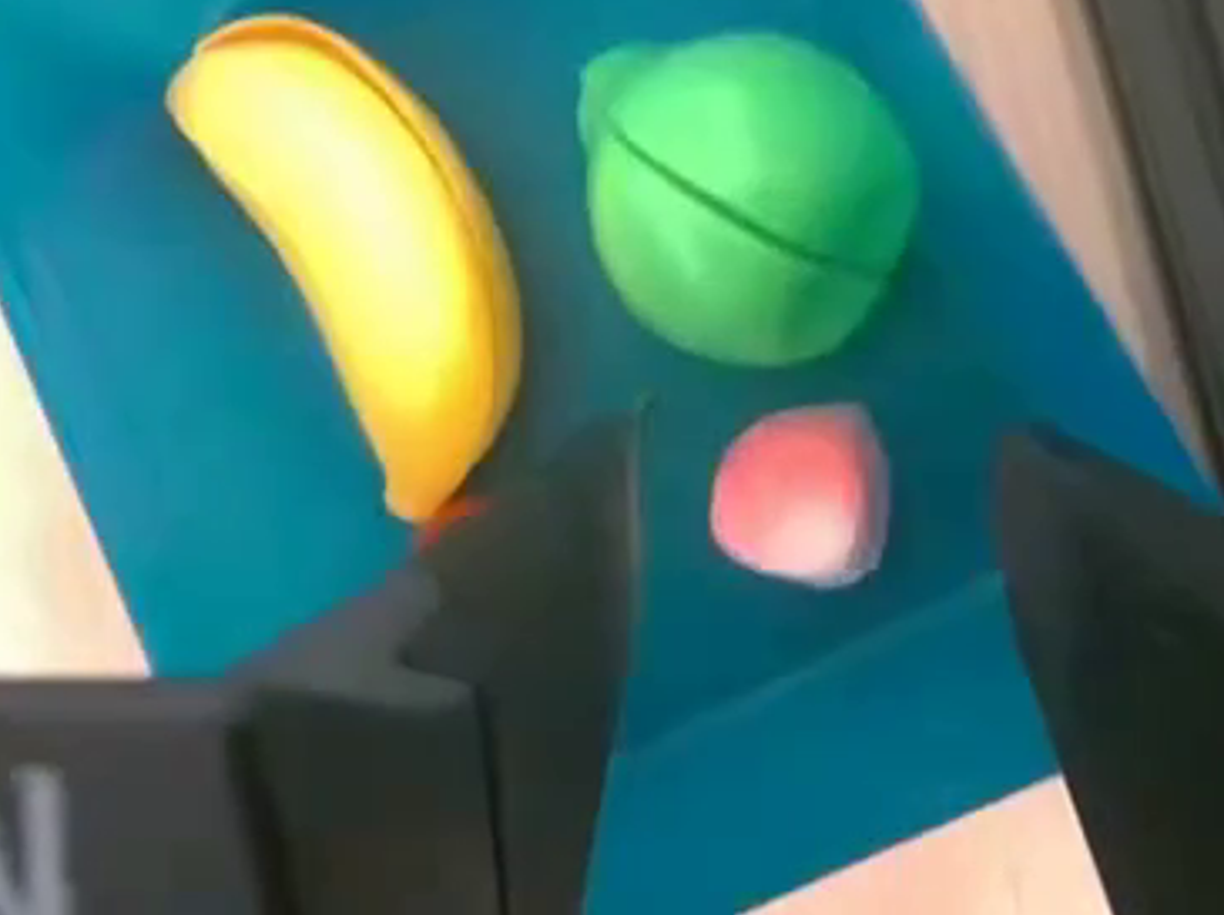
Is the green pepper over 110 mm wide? nope
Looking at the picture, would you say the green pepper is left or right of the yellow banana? right
